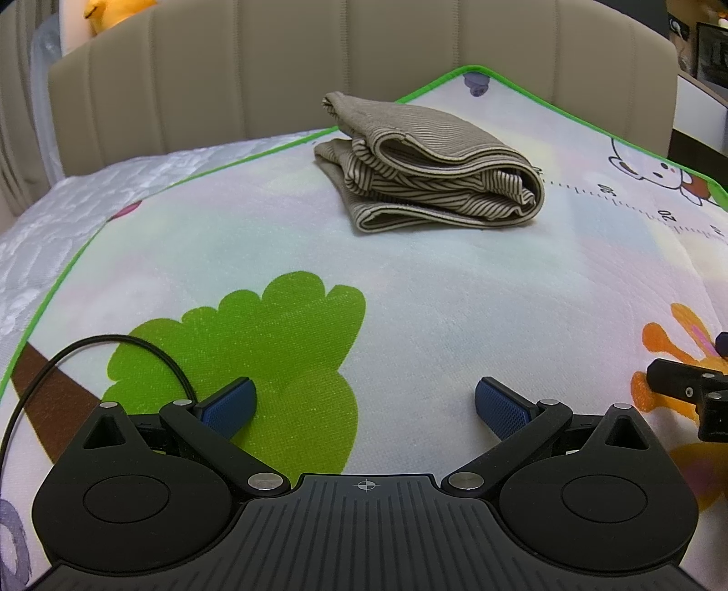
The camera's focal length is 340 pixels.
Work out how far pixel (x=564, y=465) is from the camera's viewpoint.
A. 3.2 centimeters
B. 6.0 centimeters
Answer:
B.
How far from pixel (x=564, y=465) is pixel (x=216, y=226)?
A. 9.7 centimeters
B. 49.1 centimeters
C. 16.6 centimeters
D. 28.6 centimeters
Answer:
D.
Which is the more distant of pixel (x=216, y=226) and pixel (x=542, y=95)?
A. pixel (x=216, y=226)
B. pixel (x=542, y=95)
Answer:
B.
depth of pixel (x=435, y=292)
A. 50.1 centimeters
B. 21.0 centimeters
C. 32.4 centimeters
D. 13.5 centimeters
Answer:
B.
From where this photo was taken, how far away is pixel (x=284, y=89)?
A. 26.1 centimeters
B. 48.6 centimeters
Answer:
B.
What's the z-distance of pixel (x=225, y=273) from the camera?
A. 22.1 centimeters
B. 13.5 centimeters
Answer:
A.
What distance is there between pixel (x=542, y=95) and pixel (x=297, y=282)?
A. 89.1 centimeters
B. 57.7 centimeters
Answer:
B.
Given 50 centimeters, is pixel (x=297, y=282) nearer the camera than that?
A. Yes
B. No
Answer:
A.
